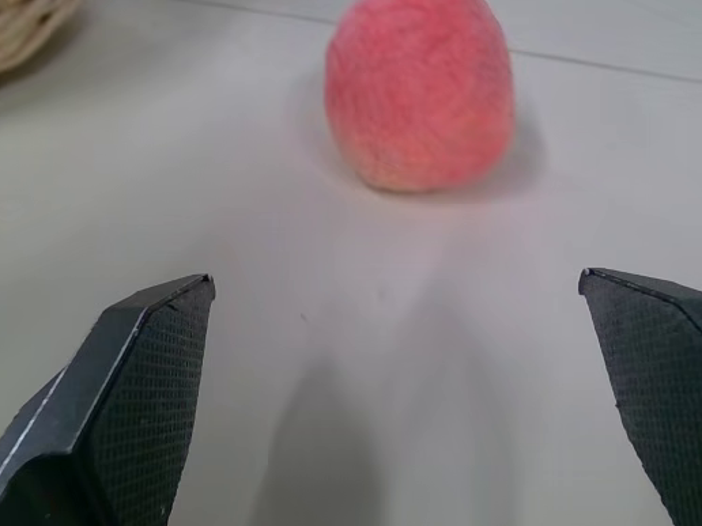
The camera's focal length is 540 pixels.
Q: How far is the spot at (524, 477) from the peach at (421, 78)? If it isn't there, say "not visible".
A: about 112 millimeters
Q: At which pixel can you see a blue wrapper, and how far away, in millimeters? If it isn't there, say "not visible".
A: not visible
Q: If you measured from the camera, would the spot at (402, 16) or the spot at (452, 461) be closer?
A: the spot at (452, 461)
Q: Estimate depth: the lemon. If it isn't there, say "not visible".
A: not visible
